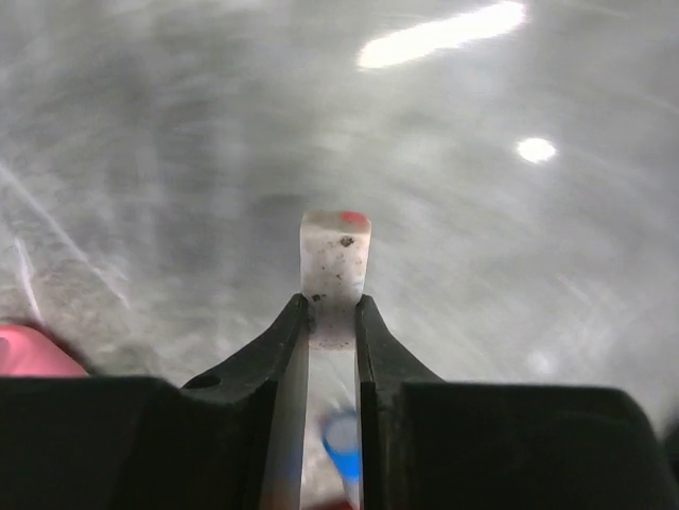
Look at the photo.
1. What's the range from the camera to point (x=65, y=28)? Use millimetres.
122 millimetres
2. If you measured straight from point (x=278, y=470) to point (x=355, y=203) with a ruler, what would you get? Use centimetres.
11.2 centimetres
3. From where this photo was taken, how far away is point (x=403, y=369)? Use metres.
0.083 metres
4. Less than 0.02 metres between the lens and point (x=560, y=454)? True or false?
False
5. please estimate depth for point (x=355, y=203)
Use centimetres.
16.7 centimetres
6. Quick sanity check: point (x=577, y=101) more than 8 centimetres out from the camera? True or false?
True
